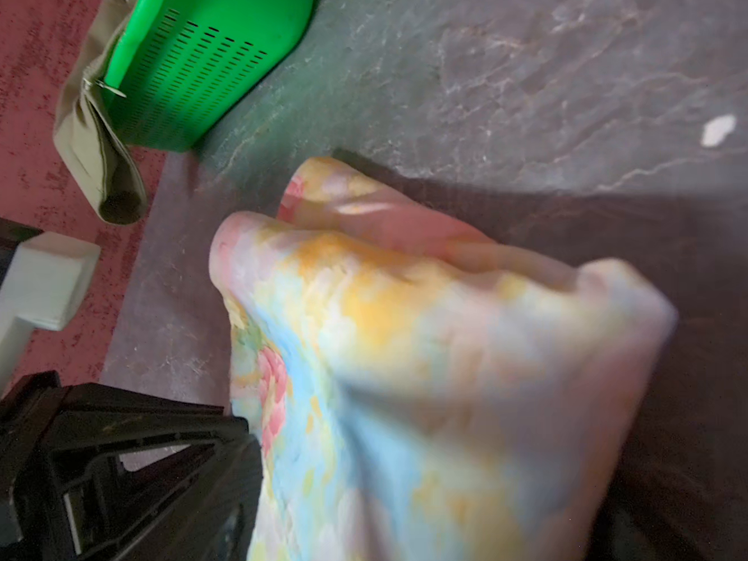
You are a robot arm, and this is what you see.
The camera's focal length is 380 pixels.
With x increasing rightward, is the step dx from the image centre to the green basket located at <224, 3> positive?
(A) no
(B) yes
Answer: A
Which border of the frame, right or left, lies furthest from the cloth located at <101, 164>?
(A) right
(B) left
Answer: A
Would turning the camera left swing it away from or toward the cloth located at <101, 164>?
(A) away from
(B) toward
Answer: B
